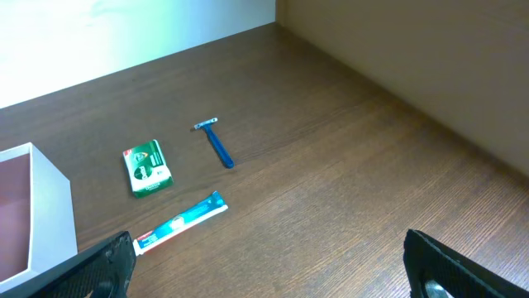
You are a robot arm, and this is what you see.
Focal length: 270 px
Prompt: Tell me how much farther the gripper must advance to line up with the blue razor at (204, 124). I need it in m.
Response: 0.402 metres

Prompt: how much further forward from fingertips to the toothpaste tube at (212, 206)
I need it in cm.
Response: 24.2 centimetres

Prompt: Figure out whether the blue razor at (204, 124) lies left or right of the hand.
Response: Left

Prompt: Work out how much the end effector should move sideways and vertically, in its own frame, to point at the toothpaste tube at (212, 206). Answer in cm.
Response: Left by 7.3 centimetres / down by 16.4 centimetres

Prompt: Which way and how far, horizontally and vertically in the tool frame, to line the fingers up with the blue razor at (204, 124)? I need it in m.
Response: Left by 0.110 metres / down by 0.097 metres

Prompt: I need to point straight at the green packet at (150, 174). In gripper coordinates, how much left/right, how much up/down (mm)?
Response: Left by 170 millimetres / down by 131 millimetres

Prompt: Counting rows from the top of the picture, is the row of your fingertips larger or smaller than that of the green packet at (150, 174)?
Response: Larger

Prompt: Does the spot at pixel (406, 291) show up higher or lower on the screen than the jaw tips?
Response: Lower

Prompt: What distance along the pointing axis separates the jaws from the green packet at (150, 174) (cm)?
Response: 27.7 centimetres

